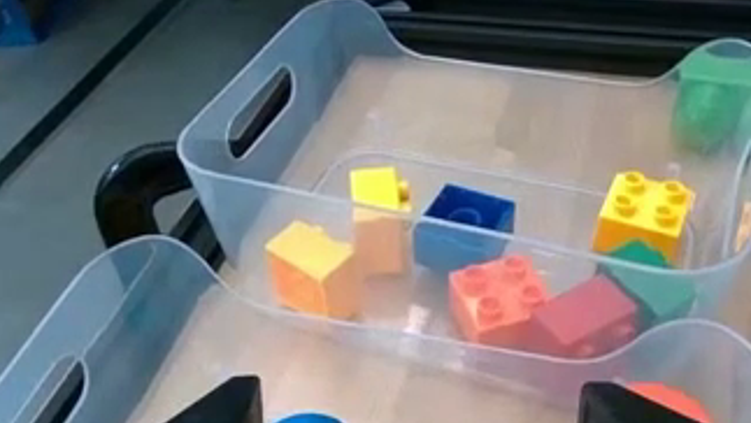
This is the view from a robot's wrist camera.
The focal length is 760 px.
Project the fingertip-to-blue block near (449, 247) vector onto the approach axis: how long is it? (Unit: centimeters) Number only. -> 14.5
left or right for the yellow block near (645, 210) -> right
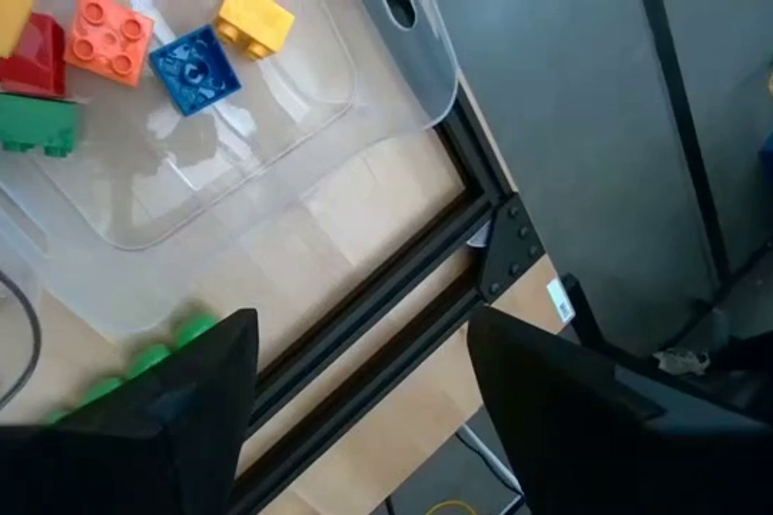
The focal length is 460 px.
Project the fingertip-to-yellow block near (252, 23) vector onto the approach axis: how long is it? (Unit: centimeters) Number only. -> 14.3
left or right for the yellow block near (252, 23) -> left
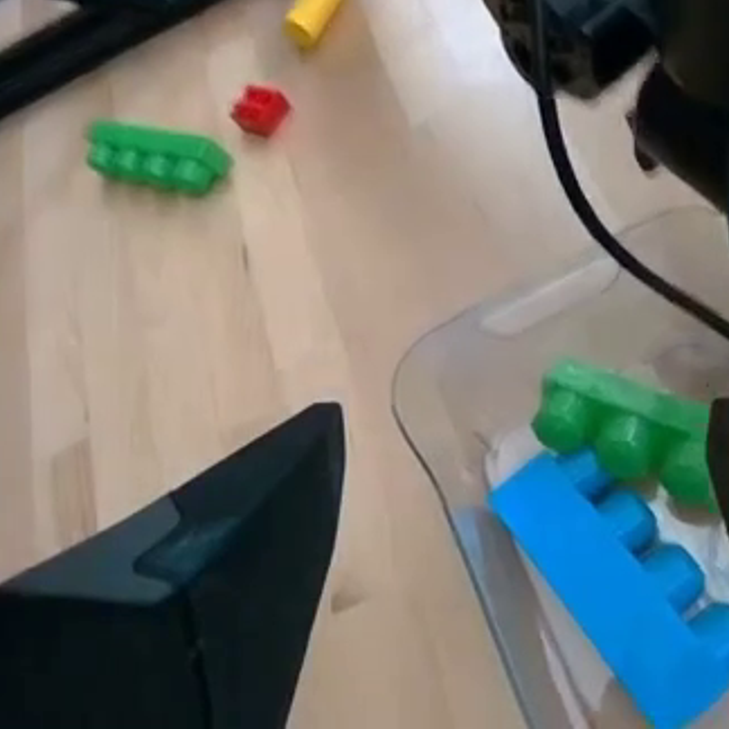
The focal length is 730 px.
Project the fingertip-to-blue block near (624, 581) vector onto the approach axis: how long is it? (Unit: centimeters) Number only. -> 16.8
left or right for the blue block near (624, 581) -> right
